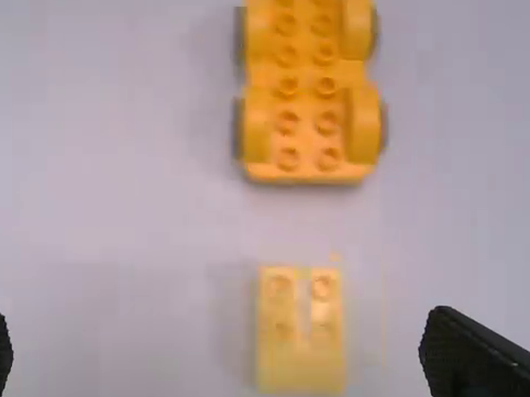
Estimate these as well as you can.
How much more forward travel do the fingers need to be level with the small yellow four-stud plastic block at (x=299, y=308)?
Approximately 5.2 cm
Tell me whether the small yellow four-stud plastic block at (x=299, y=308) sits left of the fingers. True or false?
False
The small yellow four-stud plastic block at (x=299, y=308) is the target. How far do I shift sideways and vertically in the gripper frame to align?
Right by 3.1 cm, then down by 4.2 cm
